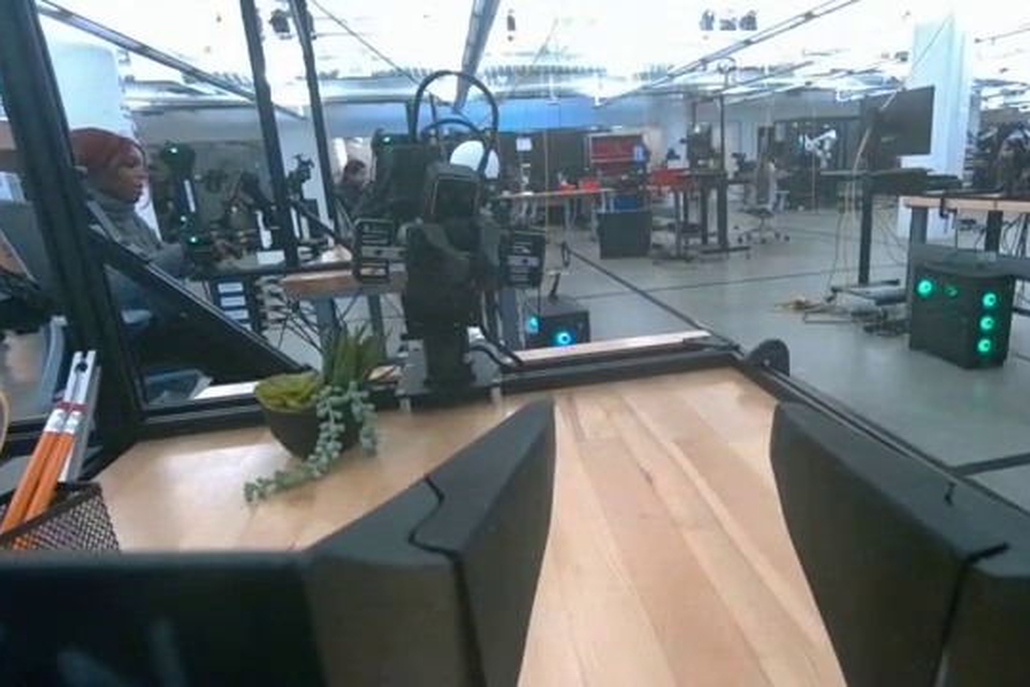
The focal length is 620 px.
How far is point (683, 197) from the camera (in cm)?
473.5
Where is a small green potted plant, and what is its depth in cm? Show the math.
Location: (315, 403)
Edge pixels: (263, 411), (373, 418)
Span in the image = √((373 - 263)² + (418 - 411)²) = 110 px
Real span ≈ 10.1 cm
Depth = focal length · real span / span in the image = 620 · 10.1 / 110 = 56.9 cm
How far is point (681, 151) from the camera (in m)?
4.785
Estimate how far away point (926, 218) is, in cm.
349.6
